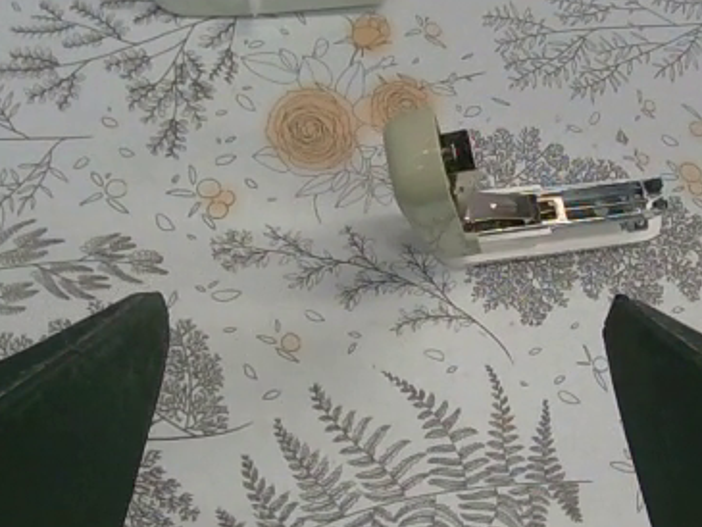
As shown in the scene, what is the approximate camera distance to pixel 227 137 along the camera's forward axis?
1.052ft

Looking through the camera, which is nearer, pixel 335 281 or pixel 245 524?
pixel 245 524

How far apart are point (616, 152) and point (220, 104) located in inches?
7.13

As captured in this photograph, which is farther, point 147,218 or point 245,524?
point 147,218

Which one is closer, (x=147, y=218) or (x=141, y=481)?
(x=141, y=481)

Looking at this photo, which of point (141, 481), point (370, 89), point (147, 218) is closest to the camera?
point (141, 481)

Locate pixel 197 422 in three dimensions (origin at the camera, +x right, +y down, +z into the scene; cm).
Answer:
(-5.8, 6.0, 29.3)

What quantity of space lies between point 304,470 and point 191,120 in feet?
0.493

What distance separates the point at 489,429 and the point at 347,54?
0.571 feet

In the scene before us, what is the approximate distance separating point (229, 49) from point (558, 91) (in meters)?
0.152

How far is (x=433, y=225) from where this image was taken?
239 mm

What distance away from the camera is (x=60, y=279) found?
0.980ft

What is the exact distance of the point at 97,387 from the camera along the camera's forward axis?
0.118 m

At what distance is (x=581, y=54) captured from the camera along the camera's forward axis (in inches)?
13.88

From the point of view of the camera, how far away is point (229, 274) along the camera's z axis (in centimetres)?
30.7

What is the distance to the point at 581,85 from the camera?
13.72 inches

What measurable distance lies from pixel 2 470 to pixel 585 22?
0.339m

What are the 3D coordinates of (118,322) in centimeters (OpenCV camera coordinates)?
(-3.8, 1.0, 12.8)

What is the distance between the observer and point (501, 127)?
0.338m

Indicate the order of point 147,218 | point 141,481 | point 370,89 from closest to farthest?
point 141,481 → point 147,218 → point 370,89

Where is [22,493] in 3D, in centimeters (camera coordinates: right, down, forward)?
(-4.0, 2.8, 9.6)

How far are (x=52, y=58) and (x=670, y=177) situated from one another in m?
0.280

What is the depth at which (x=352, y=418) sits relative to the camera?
0.300 metres
